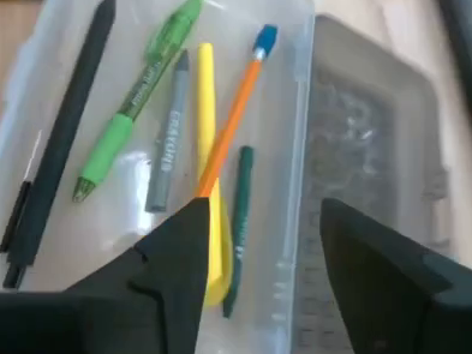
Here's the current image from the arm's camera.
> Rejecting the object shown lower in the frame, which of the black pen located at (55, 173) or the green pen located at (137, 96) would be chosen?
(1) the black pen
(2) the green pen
2
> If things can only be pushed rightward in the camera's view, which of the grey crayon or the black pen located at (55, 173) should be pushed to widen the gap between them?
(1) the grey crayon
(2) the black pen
1
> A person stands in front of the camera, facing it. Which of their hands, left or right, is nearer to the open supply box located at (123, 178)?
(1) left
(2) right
2
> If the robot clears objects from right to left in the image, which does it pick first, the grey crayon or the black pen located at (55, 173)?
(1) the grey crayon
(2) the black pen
1
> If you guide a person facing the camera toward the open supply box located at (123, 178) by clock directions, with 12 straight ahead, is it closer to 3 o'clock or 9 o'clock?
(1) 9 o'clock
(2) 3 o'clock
2
